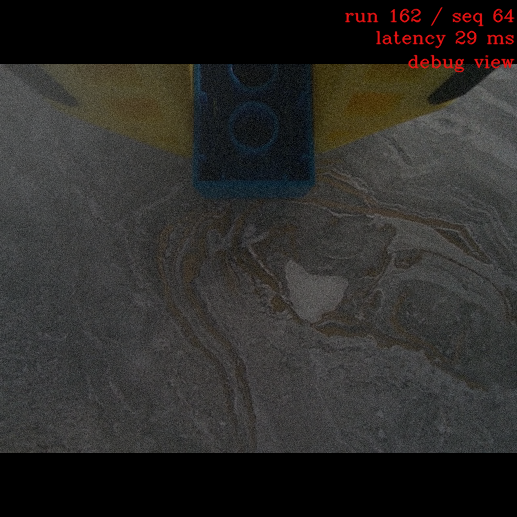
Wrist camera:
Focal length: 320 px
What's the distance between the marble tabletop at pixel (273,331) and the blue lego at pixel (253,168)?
around 5.3 centimeters
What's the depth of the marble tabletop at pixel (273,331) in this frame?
around 10.6 centimeters
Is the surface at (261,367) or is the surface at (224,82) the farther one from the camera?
the surface at (261,367)
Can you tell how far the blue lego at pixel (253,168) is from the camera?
around 8.9 centimeters
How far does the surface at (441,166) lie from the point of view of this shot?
around 10.6 centimeters
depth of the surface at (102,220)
around 10.4 centimeters
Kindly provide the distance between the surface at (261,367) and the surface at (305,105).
around 8.1 centimeters
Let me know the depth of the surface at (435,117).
around 10.5 centimeters
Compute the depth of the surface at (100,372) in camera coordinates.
around 10.5 centimeters
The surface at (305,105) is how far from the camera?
around 8.2 centimeters
